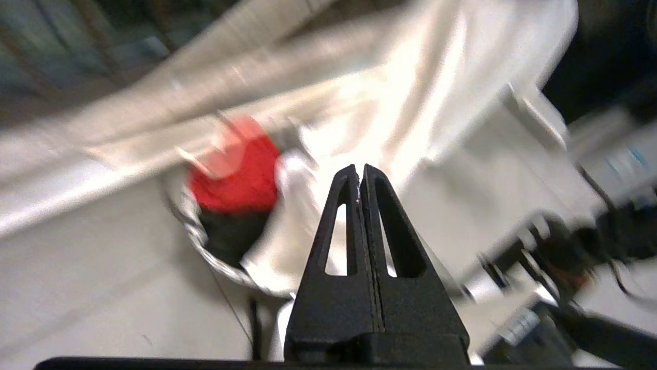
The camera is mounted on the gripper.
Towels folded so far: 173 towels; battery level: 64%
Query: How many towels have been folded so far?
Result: 173 towels
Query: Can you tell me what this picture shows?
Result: A blurry, tilted view past a black gripper shows a rounded container holding red, black and white fabric, with pale cloth draped nearby over a light tiled floor.
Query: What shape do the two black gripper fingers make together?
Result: Together they form a tall, narrow triangle that tapers to a point at the top.
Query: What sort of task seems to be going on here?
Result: Possibly handling or sorting laundry
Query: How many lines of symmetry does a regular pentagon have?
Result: A regular pentagon has five lines of symmetry.
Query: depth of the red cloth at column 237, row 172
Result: It's 0.675 m away.
